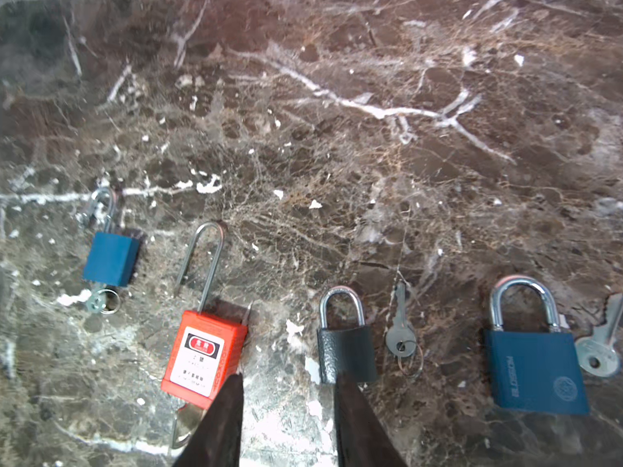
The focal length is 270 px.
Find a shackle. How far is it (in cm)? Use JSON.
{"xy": [511, 280], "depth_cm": 14.8}
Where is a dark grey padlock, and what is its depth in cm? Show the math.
Position in the image: (345, 345)
Edges: (317, 337), (370, 332)
Apparent span = √((370 - 317)² + (337 - 332)²) = 53 px
Physical span ≈ 3.0 cm
Distance from the camera = focal length · physical span / apparent span = 270 · 3.0 / 53 = 15.3 cm
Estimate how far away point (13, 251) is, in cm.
24.2
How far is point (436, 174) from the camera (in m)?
0.179
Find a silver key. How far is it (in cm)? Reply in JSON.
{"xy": [597, 357], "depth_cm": 14.0}
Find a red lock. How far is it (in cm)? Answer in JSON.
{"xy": [209, 340], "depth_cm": 16.5}
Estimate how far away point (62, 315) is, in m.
0.216
